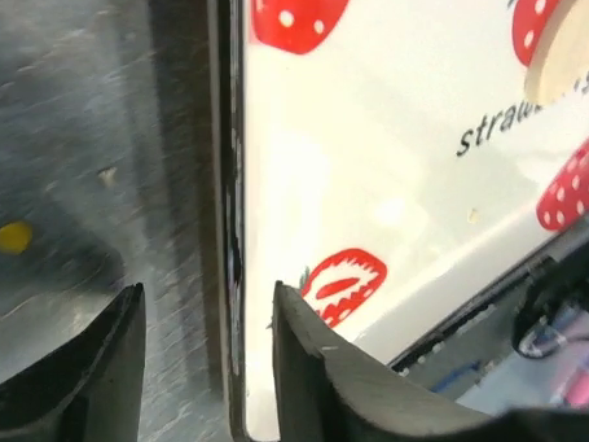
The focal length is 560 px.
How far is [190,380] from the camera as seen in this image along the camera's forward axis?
7.64 inches

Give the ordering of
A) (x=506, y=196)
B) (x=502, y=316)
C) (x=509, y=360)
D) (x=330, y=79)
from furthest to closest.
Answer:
(x=509, y=360) > (x=502, y=316) > (x=506, y=196) > (x=330, y=79)

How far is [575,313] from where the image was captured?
0.53m

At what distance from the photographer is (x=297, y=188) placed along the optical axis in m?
0.17

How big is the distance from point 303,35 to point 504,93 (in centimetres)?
12.3

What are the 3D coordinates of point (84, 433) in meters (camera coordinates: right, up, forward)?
(-0.029, -0.029, 0.072)

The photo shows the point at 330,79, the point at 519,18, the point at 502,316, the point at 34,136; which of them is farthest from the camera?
the point at 502,316

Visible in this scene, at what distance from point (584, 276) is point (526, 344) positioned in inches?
2.82

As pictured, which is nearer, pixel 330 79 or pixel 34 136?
pixel 34 136

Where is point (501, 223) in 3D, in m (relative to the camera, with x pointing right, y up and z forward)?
(0.107, -0.002, 0.311)

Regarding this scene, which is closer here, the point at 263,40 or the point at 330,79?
the point at 263,40

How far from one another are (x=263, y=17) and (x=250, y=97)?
1.9 centimetres

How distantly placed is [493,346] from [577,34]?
276 millimetres

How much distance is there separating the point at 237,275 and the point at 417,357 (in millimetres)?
223

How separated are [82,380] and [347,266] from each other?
14.7cm

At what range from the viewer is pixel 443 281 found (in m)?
0.30

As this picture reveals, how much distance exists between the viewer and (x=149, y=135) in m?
0.13

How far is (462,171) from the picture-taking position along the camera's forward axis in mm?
245

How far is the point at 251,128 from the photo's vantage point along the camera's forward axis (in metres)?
0.14

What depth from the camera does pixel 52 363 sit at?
8.9cm

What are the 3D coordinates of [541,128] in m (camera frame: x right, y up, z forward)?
(0.113, 0.043, 0.278)

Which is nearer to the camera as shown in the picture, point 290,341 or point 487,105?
point 290,341

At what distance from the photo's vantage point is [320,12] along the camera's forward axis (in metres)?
0.14
